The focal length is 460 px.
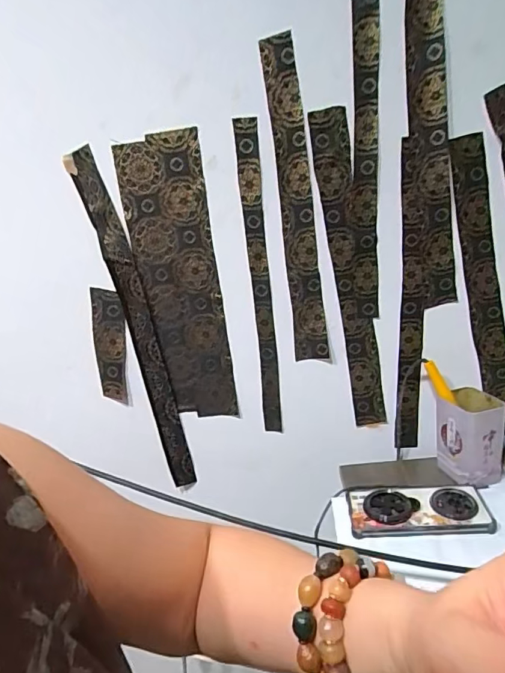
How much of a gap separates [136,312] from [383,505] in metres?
0.43

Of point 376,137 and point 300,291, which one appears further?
point 300,291

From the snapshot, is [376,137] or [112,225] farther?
[112,225]

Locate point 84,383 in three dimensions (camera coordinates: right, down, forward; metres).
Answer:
(-0.262, 0.073, 0.719)

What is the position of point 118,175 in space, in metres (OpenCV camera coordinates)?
(-0.182, -0.218, 0.625)

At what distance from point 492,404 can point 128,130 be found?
660mm

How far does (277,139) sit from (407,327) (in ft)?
1.02

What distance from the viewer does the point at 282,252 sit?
638mm

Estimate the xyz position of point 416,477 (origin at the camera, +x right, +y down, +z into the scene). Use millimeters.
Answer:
(244, 210, 687)

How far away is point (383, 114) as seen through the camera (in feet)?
1.85

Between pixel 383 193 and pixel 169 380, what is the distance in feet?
1.32

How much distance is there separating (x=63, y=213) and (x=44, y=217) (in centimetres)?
3.8

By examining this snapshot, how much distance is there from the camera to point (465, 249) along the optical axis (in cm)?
62.3

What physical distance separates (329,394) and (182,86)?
0.46 m

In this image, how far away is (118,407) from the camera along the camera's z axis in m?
0.72

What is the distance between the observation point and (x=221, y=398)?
70.8 centimetres

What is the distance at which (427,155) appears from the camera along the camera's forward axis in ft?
1.92

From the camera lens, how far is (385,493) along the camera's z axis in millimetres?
599

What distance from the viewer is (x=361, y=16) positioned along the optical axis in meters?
0.55

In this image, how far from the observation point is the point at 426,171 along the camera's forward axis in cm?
59.0

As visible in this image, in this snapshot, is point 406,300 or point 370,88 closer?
point 370,88
